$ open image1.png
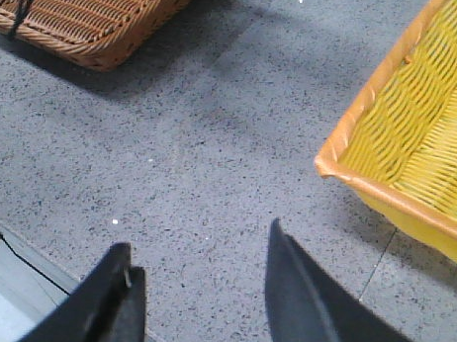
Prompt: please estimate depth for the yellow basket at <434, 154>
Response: 0.381m

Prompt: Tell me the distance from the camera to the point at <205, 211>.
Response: 0.377m

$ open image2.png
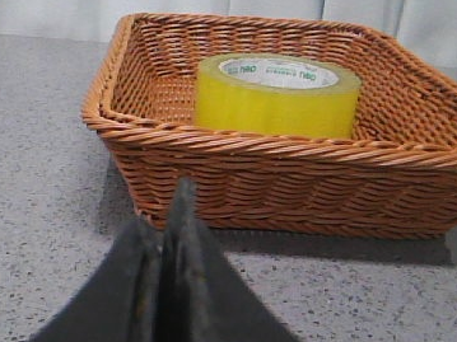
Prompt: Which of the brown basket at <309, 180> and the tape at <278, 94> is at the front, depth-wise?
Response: The brown basket

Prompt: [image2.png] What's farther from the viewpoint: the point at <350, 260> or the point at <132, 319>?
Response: The point at <350, 260>

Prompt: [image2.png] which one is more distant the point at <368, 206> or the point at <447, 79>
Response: The point at <447, 79>

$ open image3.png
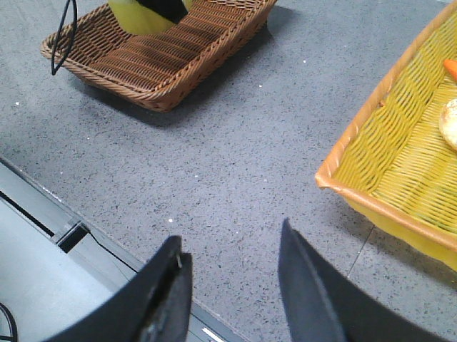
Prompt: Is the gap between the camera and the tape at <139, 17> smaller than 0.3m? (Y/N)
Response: N

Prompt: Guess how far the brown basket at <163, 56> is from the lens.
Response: 0.557m

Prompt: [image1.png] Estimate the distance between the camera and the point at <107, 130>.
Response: 0.432m

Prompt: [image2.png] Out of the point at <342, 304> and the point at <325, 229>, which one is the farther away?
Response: The point at <325, 229>

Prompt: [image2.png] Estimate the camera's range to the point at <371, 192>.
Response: 0.327m

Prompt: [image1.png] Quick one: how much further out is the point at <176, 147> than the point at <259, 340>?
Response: 0.096m

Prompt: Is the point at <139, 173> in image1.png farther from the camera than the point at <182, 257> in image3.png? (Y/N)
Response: Y

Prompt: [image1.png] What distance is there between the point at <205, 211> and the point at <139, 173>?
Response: 0.068m

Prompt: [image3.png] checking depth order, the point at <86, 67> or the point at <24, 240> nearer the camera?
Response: The point at <86, 67>

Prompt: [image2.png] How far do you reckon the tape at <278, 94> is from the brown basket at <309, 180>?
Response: 0.084m

